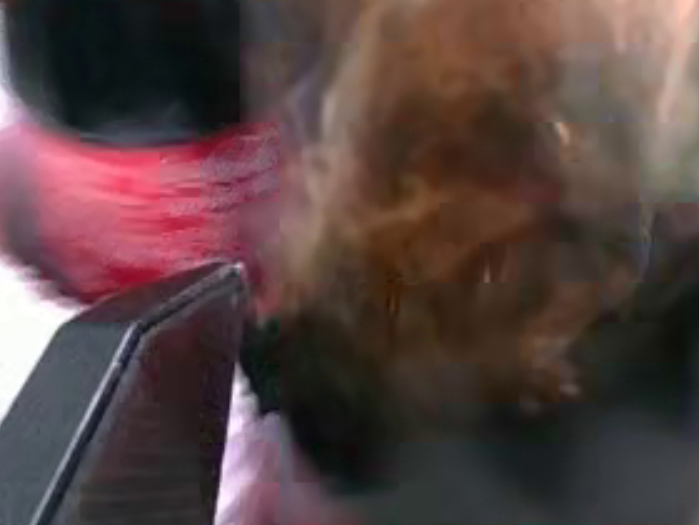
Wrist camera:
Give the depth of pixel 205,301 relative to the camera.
approx. 0.094 m
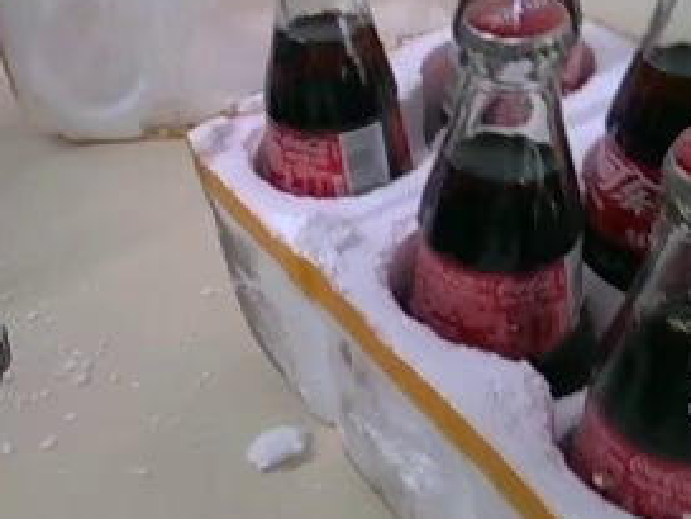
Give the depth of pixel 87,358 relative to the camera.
approx. 0.432 m
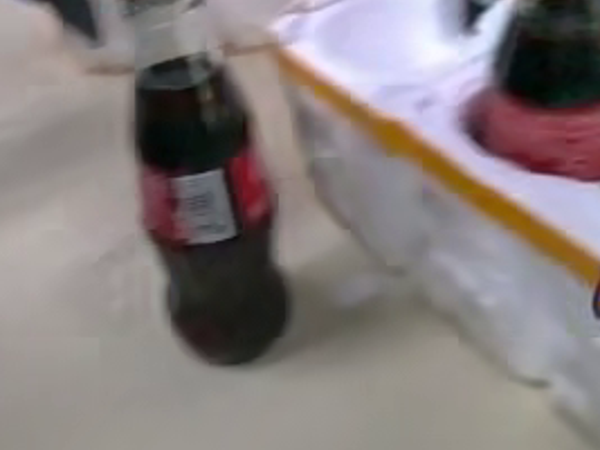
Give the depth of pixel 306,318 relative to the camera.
approx. 0.411 m
